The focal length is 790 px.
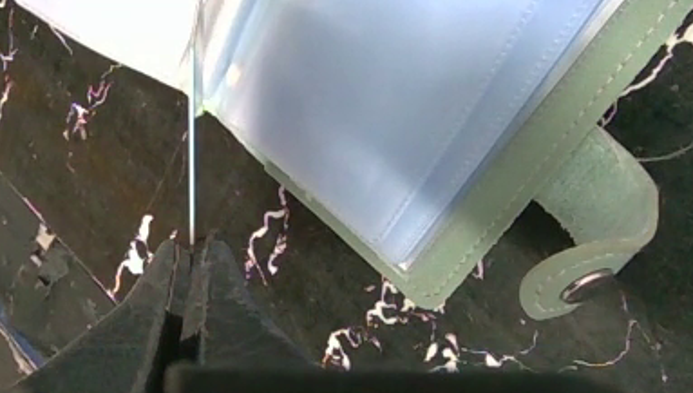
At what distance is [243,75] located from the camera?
0.202m

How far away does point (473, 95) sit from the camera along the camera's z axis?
0.570 ft

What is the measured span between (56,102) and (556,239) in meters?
0.170

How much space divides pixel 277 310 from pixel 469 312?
0.201ft

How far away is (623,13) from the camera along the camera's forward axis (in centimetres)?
15.5

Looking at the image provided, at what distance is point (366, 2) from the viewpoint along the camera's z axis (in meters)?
0.177

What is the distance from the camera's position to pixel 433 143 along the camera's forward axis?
182 mm

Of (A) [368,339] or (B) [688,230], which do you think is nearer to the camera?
(B) [688,230]

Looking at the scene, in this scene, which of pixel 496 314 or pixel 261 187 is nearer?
pixel 496 314

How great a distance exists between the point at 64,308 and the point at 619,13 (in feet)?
0.753

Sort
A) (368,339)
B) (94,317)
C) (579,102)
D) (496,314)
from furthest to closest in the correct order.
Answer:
(94,317)
(368,339)
(496,314)
(579,102)

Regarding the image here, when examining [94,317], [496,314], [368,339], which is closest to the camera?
[496,314]

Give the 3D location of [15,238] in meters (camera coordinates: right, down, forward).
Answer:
(-0.134, 0.017, 0.303)

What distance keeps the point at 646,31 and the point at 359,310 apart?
0.104m

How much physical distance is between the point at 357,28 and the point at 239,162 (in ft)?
0.204

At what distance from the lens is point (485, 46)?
6.63 inches

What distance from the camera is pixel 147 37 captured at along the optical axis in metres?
0.207

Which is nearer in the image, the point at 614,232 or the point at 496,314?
the point at 614,232

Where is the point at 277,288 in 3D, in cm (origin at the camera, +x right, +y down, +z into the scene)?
(-2.1, 2.7, 23.3)

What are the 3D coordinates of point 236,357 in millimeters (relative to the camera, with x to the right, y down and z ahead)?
(-12, 18, 86)

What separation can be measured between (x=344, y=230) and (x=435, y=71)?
1.95 inches

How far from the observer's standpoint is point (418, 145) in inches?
7.22

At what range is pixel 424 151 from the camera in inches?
7.23
